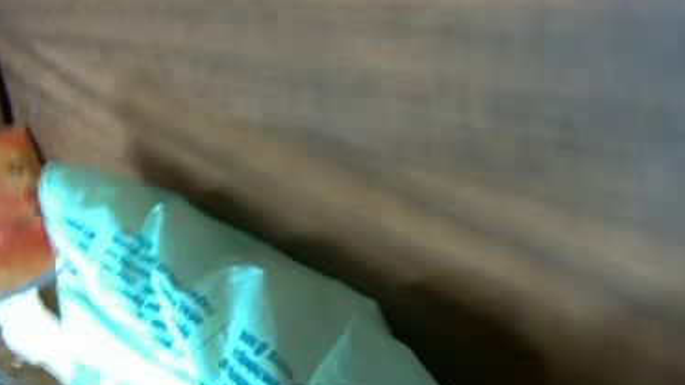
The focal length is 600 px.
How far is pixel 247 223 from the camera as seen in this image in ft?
0.39

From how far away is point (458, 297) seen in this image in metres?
0.08

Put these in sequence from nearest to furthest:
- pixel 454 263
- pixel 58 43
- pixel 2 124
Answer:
pixel 454 263 < pixel 58 43 < pixel 2 124

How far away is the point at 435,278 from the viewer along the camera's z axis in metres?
0.09

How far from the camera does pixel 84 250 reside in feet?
0.36

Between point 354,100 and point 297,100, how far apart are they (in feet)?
0.04

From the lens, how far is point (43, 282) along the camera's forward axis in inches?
7.98

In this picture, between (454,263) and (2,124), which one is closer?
(454,263)

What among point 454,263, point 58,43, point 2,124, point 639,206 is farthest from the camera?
point 2,124

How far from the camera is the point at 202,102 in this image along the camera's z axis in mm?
117

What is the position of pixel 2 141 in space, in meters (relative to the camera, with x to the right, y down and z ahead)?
(-0.116, -0.017, 0.203)

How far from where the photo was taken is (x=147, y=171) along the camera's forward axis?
0.478 feet

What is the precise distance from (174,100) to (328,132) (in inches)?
1.83

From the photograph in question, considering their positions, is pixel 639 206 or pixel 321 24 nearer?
pixel 639 206

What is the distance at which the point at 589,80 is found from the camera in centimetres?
6.1

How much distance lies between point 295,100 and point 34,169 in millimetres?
146

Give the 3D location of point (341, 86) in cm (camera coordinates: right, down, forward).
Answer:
(0.0, -1.5, 8.8)

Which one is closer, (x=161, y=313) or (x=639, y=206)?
(x=639, y=206)

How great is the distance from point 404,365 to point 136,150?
9.7cm

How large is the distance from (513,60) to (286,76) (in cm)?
4.1

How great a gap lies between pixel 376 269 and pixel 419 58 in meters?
0.03

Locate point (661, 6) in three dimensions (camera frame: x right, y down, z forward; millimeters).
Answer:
(29, -17, 55)

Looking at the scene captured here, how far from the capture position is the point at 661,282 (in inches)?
2.43
